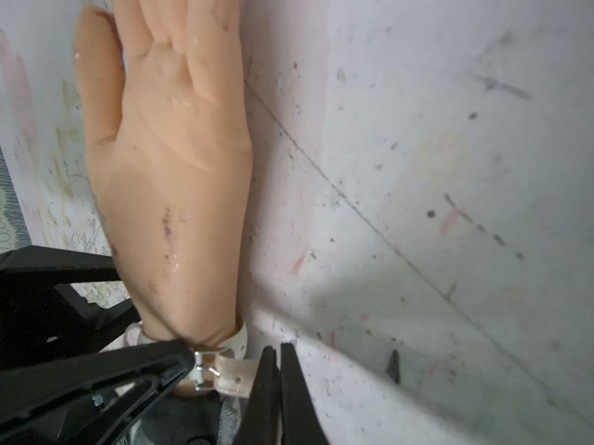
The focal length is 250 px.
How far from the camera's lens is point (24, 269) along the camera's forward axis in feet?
0.347

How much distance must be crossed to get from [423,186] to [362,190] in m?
0.016

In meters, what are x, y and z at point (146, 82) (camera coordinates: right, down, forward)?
(-0.050, -0.043, 0.077)

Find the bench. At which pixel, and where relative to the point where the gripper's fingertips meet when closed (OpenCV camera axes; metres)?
(462,192), offset (0.049, -0.056, -0.029)

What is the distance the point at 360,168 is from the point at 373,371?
69 millimetres

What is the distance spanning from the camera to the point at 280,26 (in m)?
0.078

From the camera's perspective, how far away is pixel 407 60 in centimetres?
6.5

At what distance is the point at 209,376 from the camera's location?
0.104 meters

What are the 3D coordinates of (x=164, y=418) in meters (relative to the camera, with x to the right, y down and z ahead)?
(-0.062, 0.085, 0.111)

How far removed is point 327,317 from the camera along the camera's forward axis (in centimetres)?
10.0

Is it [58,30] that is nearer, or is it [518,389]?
[518,389]

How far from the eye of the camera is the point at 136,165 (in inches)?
3.34

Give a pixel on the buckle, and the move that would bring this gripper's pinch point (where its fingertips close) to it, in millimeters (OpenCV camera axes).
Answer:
(205,362), offset (-31, 6, 8)

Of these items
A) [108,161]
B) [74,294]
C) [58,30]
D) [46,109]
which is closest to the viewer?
[108,161]

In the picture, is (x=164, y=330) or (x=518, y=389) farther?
(x=164, y=330)

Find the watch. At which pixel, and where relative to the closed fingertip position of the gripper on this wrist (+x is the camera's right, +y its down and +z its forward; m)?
(227, 369), offset (-0.021, 0.007, 0.005)

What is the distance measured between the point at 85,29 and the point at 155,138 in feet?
0.174

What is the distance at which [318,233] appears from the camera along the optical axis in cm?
9.2

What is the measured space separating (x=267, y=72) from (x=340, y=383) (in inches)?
4.53

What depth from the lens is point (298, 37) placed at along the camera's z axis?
76 mm
